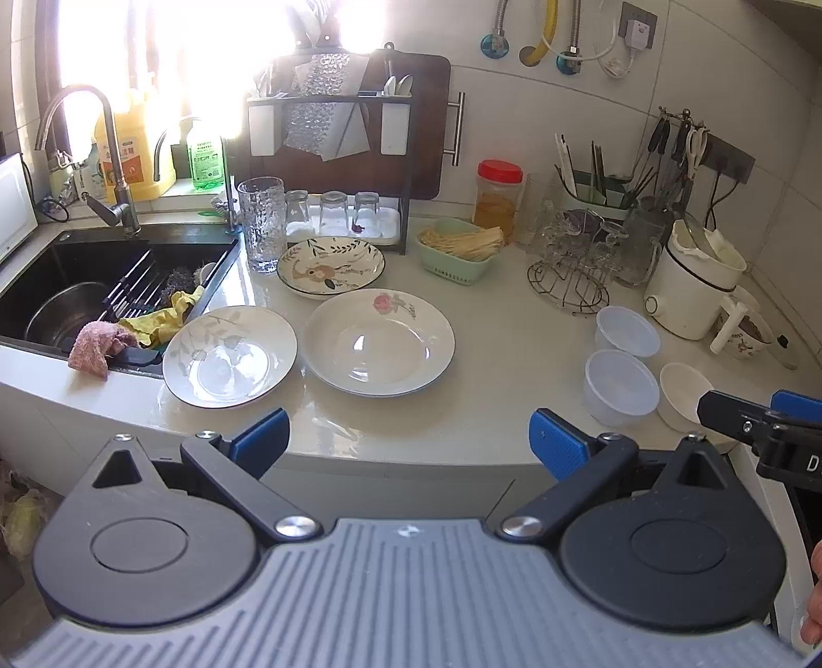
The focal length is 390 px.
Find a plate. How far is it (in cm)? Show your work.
Location: (369, 341)
Edge pixels: (303, 343), (454, 343)
Apparent span = 454 - 303 = 151 px
Real span ~ 19.4 cm
Depth = focal length * real span / apparent span = 390 * 19.4 / 151 = 50.1 cm
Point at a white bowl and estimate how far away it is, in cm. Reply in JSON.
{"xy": [620, 390], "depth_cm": 48.3}
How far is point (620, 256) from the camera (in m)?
0.648
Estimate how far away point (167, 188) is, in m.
0.804
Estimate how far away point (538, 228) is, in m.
0.744
